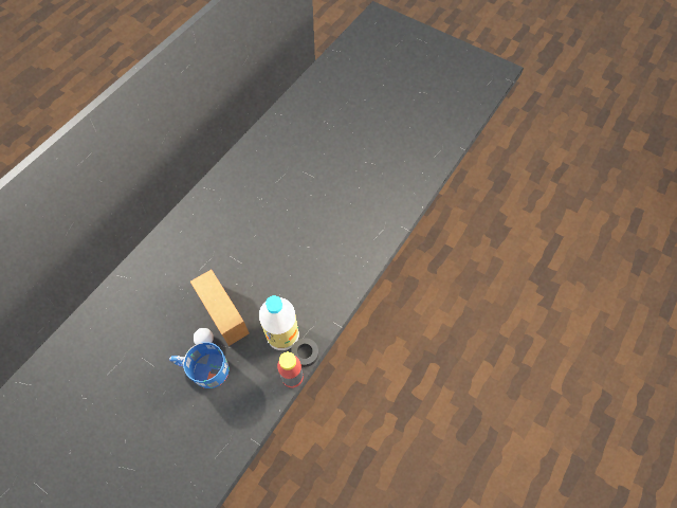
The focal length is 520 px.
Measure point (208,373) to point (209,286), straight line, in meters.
About 0.176 metres.
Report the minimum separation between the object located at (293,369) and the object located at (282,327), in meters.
About 0.037 metres.
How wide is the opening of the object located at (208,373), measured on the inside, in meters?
About 0.075 metres.
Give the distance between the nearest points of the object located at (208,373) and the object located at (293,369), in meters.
About 0.107 metres.
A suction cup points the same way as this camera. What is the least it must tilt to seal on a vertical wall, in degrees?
About 63 deg.
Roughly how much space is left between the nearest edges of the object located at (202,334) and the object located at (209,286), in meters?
About 0.015 metres.
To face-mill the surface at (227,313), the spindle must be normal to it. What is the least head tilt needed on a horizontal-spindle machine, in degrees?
About 90 deg.
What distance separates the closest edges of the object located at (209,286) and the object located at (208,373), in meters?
About 0.022 metres.
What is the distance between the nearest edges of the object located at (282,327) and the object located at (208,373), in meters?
About 0.089 metres.
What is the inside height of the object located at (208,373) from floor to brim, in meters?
About 0.067 metres.
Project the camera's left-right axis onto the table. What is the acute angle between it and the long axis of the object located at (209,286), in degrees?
About 56 deg.
